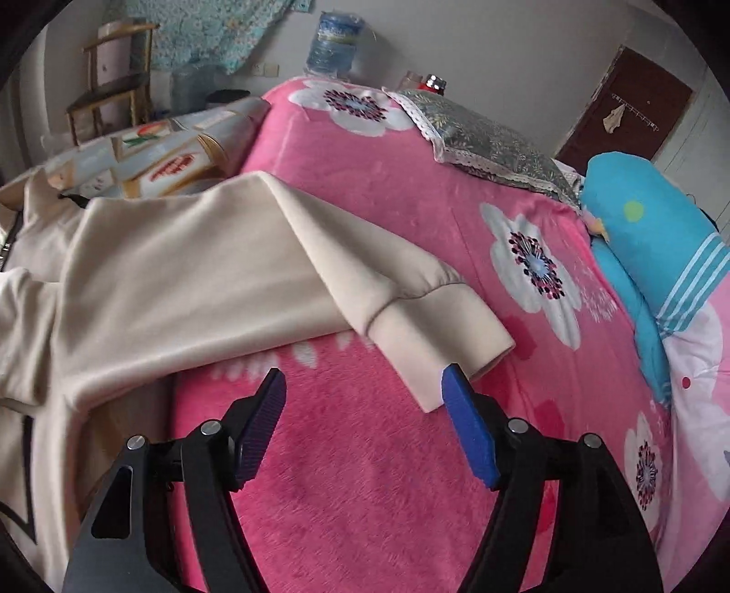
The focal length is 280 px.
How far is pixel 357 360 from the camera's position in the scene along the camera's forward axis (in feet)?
0.58

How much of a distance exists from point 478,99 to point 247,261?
2.17 metres

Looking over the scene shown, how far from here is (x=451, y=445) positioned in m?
0.16

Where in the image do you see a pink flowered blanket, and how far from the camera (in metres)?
(365, 478), 0.134 metres

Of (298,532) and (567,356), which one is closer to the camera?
(298,532)

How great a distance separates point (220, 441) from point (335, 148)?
0.34 m

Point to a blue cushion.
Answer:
(647, 237)

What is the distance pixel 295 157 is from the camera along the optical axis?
0.28 m

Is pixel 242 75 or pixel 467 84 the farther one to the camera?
pixel 467 84

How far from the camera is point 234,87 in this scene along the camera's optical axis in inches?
47.38

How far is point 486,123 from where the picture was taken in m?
0.49

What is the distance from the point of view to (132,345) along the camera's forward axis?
13.7 cm

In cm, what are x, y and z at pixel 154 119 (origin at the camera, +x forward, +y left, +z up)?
(110.3, 129.0, 114.2)

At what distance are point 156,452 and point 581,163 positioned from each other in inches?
114.14

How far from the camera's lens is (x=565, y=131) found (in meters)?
1.71

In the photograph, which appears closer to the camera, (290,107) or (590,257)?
(290,107)

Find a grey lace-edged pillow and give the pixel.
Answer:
(493,141)

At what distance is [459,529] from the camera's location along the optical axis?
0.13 meters

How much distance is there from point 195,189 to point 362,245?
18.1 centimetres

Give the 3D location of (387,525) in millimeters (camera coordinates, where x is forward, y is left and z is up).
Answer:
(121, -14, -125)
